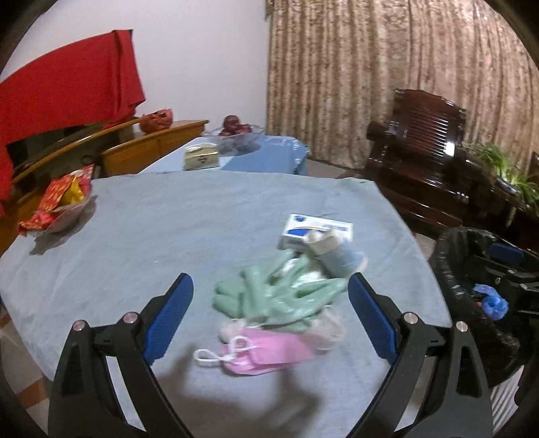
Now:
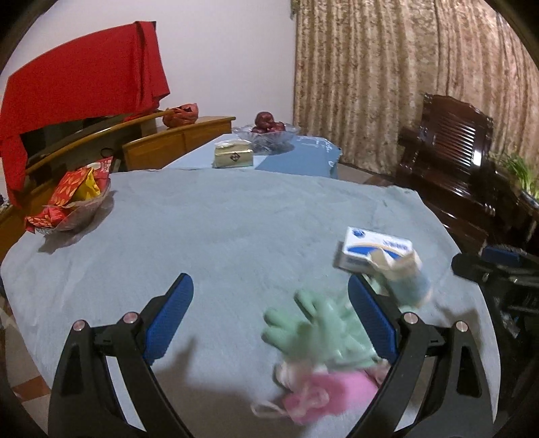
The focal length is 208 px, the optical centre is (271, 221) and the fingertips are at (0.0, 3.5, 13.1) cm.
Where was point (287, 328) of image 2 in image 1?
[232, 297]
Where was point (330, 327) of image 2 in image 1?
[257, 291]
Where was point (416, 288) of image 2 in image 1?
[343, 260]
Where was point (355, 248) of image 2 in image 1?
[294, 230]
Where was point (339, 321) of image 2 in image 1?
[266, 286]
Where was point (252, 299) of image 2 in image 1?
[206, 276]
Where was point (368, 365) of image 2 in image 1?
[302, 328]
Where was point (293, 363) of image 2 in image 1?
[231, 323]
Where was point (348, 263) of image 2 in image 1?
[288, 244]
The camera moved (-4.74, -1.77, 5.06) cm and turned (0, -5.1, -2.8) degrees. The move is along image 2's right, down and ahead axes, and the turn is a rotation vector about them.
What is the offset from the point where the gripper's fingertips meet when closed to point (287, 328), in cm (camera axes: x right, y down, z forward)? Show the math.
In image 1: (232, 297)
Lens distortion: too large to triangulate
Estimated depth ~ 19.2 cm
Right of the camera ~ 1.6 cm
Down from the camera ~ 10.9 cm
Offset = (right, down, depth) - fingertips = (1.6, 10.9, 19.2) - (0.0, 3.5, 13.1) = (1.6, 7.4, 6.1) cm
Between the fingers? no
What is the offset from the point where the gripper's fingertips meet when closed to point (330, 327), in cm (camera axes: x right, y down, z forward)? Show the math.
In image 1: (257, 291)
Lens distortion: too large to triangulate
Estimated depth ~ 14.8 cm
Right of the camera ~ 4.8 cm
Down from the camera ~ 8.6 cm
Offset = (right, down, depth) - fingertips = (4.8, 8.6, 14.8) - (0.0, 3.5, 13.1) = (4.8, 5.1, 1.7) cm
Between the fingers? no
